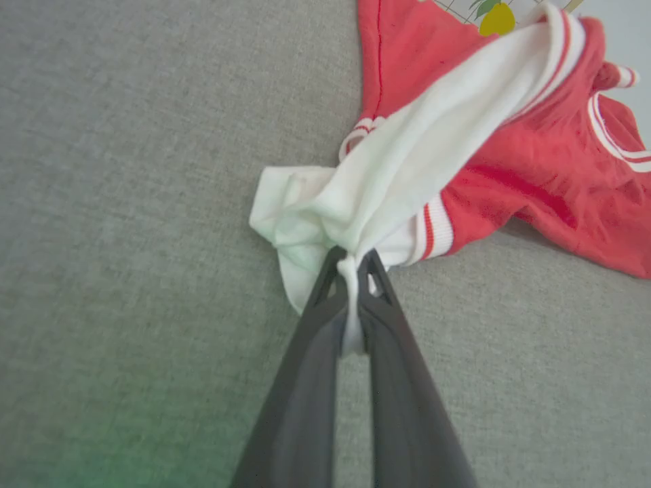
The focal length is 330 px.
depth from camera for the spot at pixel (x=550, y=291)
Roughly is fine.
165 mm
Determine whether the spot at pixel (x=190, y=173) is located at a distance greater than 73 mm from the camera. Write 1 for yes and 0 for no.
1
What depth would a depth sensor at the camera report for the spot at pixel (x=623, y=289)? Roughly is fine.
195 mm
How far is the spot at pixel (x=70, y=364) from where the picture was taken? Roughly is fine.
85 mm
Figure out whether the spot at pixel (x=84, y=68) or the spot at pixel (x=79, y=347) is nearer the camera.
the spot at pixel (x=79, y=347)
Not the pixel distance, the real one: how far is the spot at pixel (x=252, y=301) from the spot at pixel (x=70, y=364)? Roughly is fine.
48 mm
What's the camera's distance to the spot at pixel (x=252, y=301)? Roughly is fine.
107 mm
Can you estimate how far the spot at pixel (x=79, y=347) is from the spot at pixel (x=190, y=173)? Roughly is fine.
60 mm
